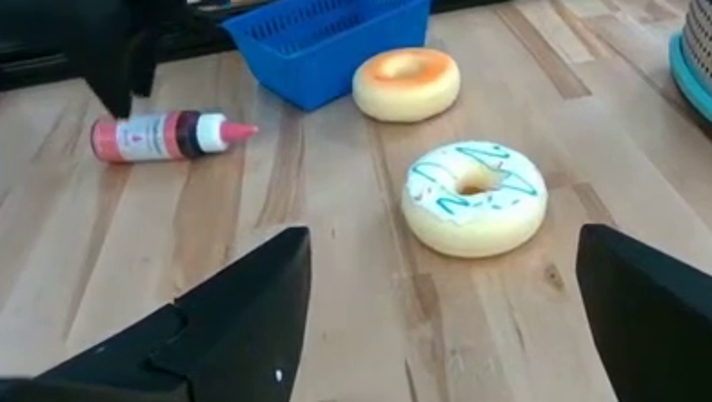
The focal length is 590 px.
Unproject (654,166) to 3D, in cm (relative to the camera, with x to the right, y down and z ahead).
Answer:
(18.6, -2.1, 35.5)

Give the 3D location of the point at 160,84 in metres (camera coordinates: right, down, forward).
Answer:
(-0.181, -0.109, 0.561)

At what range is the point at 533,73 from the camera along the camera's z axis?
46.6cm

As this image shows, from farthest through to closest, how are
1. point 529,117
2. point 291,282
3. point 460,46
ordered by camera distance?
point 460,46, point 529,117, point 291,282

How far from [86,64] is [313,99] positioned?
160mm

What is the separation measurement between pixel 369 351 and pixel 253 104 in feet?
0.906

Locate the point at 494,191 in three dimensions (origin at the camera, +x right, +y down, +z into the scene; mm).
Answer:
(76, -5, 319)

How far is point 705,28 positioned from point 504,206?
7.95 inches

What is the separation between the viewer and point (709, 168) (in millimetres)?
345

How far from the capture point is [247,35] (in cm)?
50.8

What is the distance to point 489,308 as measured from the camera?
0.296 m

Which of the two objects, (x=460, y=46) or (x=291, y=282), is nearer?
(x=291, y=282)

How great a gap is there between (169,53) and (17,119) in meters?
0.147

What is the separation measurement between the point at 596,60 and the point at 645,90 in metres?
0.058

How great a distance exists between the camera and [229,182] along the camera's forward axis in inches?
16.44

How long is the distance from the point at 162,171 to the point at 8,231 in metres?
0.105

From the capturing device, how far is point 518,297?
11.73 inches

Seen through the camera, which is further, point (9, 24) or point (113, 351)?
point (9, 24)

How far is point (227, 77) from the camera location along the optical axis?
549mm

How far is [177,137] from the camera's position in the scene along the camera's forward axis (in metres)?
0.431

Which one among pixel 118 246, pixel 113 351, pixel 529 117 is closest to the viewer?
pixel 113 351

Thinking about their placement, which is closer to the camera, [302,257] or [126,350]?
[126,350]

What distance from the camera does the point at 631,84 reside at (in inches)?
16.94
